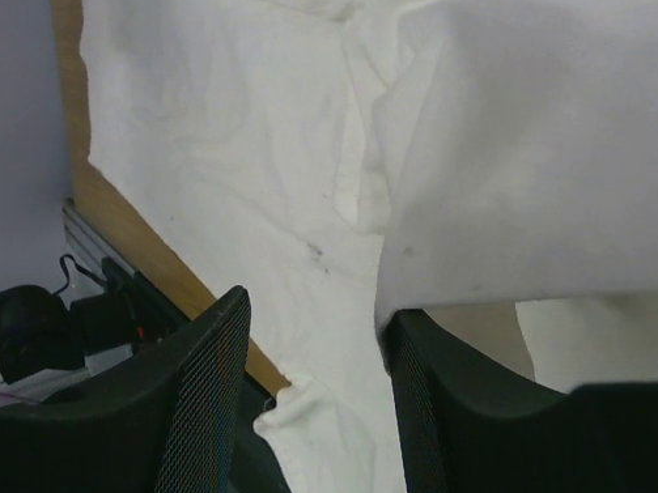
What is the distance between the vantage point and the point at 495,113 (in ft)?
0.564

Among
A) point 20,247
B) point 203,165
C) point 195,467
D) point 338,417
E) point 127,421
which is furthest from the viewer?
point 20,247

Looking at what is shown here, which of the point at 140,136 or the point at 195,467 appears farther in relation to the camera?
the point at 140,136

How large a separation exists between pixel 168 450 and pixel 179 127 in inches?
14.32

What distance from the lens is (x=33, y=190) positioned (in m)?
0.749

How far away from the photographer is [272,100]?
0.303 meters

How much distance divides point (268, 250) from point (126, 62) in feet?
0.851

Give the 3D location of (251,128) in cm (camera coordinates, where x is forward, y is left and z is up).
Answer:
(32.7, 4.9, 7.5)

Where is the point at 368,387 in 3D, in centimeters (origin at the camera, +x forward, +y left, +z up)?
(28.9, -2.2, -7.9)

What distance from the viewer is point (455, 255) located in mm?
147

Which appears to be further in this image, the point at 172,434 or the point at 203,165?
the point at 203,165

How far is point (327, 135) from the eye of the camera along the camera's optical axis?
10.69 inches

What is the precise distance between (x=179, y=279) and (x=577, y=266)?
0.388m

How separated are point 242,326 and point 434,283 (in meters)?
0.053

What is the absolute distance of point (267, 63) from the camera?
0.978ft

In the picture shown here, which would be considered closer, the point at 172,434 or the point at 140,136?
the point at 172,434

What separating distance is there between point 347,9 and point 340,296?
0.491 feet

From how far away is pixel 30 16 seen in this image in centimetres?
66.2

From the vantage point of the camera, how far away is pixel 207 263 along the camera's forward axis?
0.420 meters

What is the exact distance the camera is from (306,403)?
338 mm

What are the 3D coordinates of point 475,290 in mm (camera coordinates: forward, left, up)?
(144, -41, -12)

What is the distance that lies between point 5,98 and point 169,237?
407 millimetres

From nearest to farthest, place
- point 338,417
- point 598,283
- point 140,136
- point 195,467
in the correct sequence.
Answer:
point 195,467 → point 598,283 → point 338,417 → point 140,136
